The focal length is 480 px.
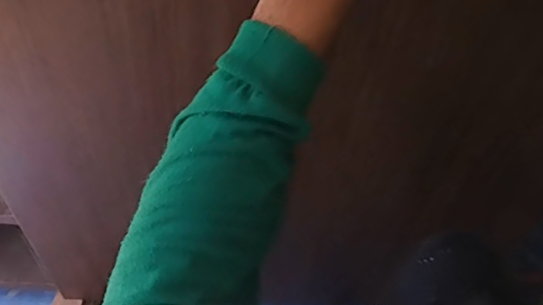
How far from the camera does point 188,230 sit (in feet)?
0.917

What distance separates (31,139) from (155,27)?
0.233 meters

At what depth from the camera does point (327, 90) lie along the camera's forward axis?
55.9cm

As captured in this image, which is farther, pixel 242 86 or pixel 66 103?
pixel 66 103

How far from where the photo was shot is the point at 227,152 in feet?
0.949

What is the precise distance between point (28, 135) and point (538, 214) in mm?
1002

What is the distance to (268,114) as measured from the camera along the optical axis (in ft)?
0.947

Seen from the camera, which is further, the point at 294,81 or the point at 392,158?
the point at 392,158

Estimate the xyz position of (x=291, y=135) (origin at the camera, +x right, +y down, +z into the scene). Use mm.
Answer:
(13, -10, 300)

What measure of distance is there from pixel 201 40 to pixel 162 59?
0.048 metres

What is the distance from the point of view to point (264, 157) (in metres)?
0.296

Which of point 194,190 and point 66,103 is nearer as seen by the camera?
point 194,190

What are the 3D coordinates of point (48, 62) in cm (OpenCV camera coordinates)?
(-22.8, -9.1, 51.4)

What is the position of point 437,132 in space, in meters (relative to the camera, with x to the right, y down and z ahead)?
(0.216, -0.026, 0.618)

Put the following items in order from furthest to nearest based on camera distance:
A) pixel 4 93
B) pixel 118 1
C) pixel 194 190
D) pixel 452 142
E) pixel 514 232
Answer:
1. pixel 514 232
2. pixel 452 142
3. pixel 4 93
4. pixel 118 1
5. pixel 194 190

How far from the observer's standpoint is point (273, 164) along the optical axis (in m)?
0.300

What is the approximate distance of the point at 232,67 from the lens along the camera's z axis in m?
0.295

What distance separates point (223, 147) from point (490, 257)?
0.492 m

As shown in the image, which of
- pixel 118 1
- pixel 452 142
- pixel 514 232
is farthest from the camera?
pixel 514 232

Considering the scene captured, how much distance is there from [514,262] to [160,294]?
1.008m

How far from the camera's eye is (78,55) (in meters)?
0.507

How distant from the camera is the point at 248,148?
0.292 meters

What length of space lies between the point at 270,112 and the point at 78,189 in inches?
18.55
